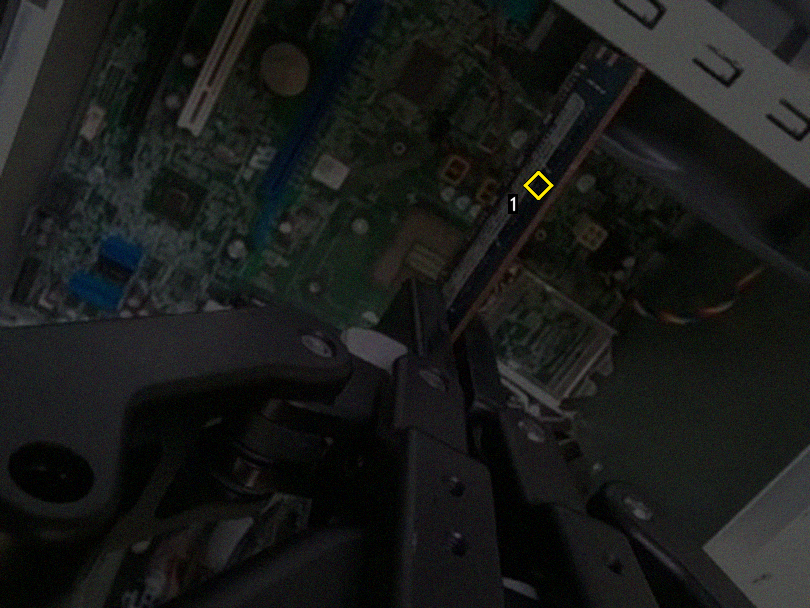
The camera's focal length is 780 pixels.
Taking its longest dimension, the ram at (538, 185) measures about 53 mm.
